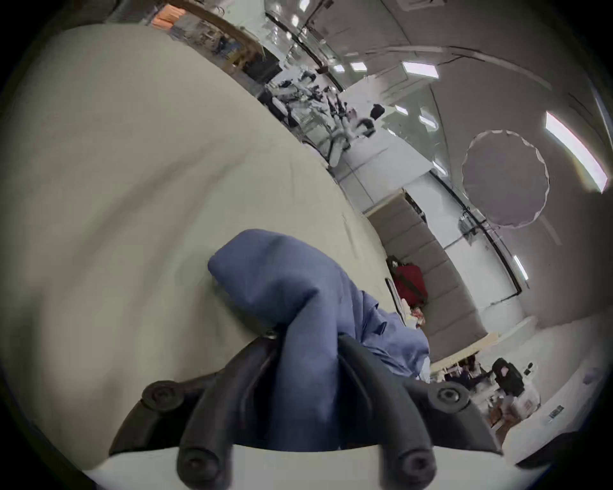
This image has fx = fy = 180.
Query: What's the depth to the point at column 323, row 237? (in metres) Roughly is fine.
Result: 0.35 m
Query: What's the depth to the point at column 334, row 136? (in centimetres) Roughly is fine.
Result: 229 cm
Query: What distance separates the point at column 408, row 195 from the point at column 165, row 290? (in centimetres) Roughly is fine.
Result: 505 cm
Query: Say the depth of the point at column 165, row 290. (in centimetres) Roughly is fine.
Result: 9 cm
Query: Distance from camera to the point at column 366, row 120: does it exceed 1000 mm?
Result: Yes
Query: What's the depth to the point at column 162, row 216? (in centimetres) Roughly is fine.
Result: 10 cm
